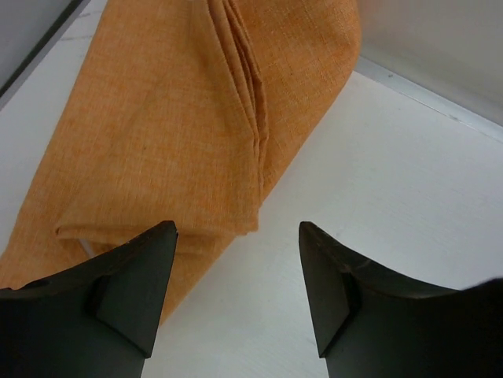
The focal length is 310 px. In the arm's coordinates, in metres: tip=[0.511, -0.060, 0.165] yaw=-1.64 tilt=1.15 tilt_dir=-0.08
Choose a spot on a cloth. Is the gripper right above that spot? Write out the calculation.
Cloth: pixel (172, 118)
Where the gripper would land: (245, 250)
Error right in the image ~ -0.067 m
Error up in the image ~ 0.119 m
Image right, in the arm's axes = (cos(yaw), sin(yaw)) = (cos(-1.64), sin(-1.64)) = (-0.069, -0.998)
Image up, in the arm's axes = (-sin(yaw), cos(yaw)) = (0.998, -0.069)
Move = error right * image right + error up * image up = -0.067 * (-0.069, -0.998) + 0.119 * (0.998, -0.069) = (0.123, 0.059) m
Goal = tip + move = (0.511, -0.060) + (0.123, 0.059) = (0.634, -0.001) m
Distance to move = sqrt(0.123**2 + 0.059**2) = 0.136 m
Lined up (within 0.02 m)? 0.136 >= 0.02, so no
